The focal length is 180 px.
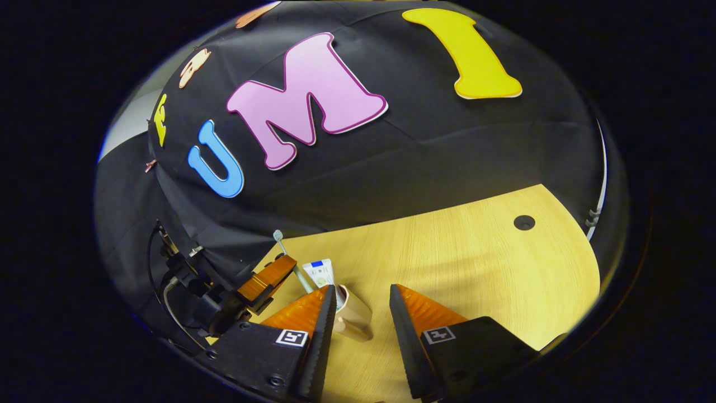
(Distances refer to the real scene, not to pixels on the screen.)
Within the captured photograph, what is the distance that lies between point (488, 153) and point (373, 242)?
1.349 ft

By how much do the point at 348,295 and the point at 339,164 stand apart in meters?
0.336

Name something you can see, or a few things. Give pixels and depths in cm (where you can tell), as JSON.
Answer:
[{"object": "toothpaste", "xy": [320, 273]}, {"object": "toothbrush", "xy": [278, 235]}, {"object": "cup", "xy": [353, 316], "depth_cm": 24.5}, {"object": "wood-grain counter", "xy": [475, 252], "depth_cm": 29.7}]

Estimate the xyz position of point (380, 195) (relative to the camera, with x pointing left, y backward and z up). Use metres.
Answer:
(-0.059, -0.490, 0.033)

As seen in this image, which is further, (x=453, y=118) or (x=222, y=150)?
(x=222, y=150)

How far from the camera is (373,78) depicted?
272 mm

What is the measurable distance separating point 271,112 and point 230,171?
0.310m

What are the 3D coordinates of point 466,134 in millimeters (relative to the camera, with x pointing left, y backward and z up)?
(-234, -310, 178)

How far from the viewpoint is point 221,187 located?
1.859 feet

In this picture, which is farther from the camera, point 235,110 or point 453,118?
point 235,110

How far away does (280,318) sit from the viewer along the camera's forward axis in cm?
8.3

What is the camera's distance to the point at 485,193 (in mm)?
402

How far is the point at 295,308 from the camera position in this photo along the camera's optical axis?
98 millimetres

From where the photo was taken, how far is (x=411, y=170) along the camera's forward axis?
412mm

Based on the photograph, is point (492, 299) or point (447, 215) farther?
point (447, 215)

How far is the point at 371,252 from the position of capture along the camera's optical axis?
46.9cm

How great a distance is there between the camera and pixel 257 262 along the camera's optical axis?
899 millimetres

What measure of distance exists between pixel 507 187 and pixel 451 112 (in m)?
0.281
